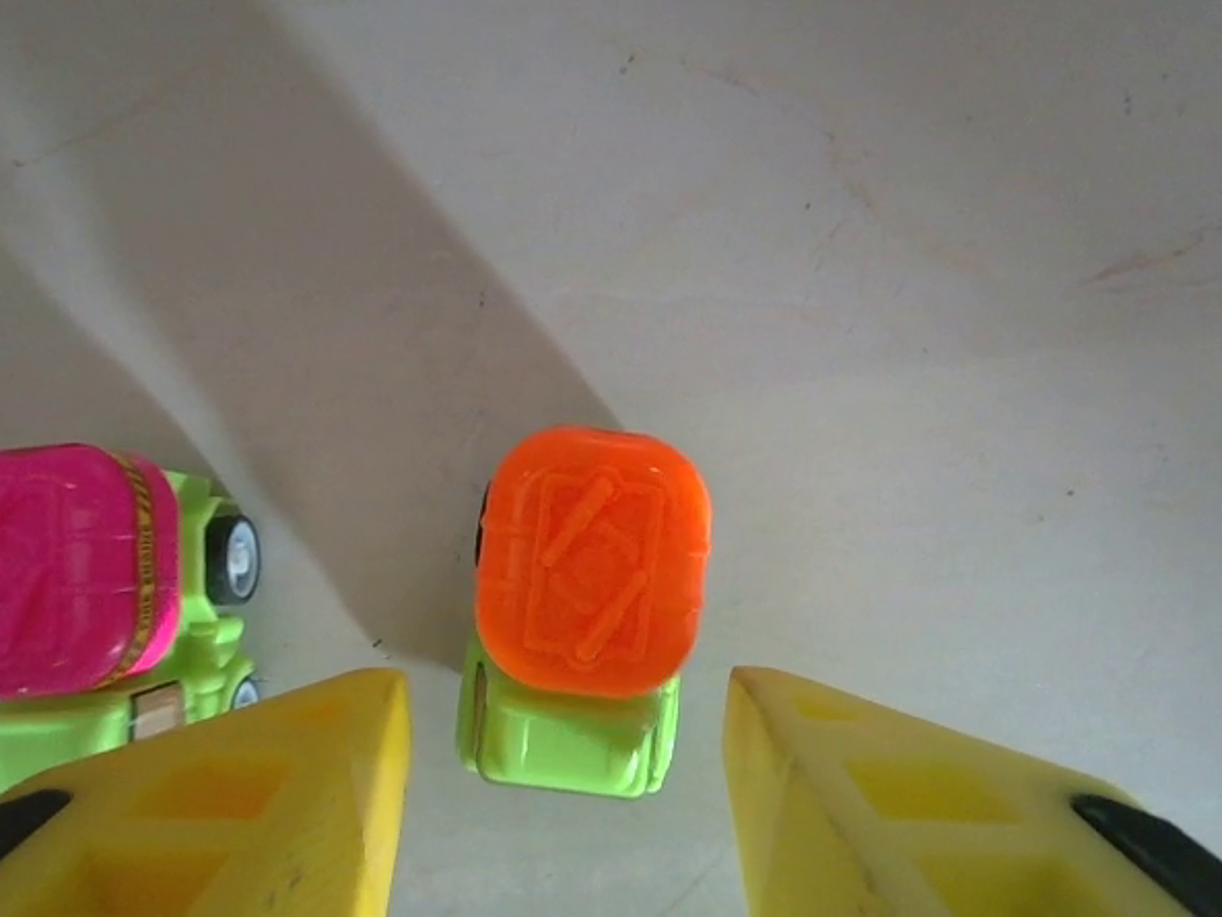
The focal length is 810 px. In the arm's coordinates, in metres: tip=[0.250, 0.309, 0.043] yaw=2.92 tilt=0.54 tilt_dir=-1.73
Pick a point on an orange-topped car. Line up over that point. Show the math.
Orange-topped car: at (588, 584)
Going straight down, the gripper lands at: (570, 712)
Gap right in the picture ~ 0.003 m
Gap up in the picture ~ 0.016 m
Picture right, in the arm's axes = (cos(yaw), sin(yaw)) = (cos(2.92), sin(2.92)) = (-0.976, 0.220)
Picture up, in the arm's axes = (-sin(yaw), cos(yaw)) = (-0.220, -0.976)
Move = gap right * picture right + gap up * picture up = 0.003 * (-0.976, 0.220) + 0.016 * (-0.220, -0.976) = (-0.006, -0.015) m
Goal = tip + move = (0.250, 0.309) + (-0.006, -0.015) = (0.244, 0.294) m
Distance to move = sqrt((-0.006)**2 + (-0.015)**2) = 0.016 m
Already lined up (within 0.02 m)? 0.016 < 0.02, so yes
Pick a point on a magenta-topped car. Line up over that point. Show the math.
Magenta-topped car: at (54, 573)
Going straight down, the gripper lands at: (570, 712)
Gap right in the picture ~ -0.057 m
Gap up in the picture ~ 0.016 m
Picture right, in the arm's axes = (cos(yaw), sin(yaw)) = (cos(2.92), sin(2.92)) = (-0.976, 0.220)
Picture up, in the arm's axes = (-sin(yaw), cos(yaw)) = (-0.220, -0.976)
Move = gap right * picture right + gap up * picture up = -0.057 * (-0.976, 0.220) + 0.016 * (-0.220, -0.976) = (0.052, -0.028) m
Goal = tip + move = (0.250, 0.309) + (0.052, -0.028) = (0.302, 0.281) m
Distance to move = sqrt(0.052**2 + (-0.028)**2) = 0.059 m
Already lined up (within 0.02 m)? 0.059 >= 0.02, so no
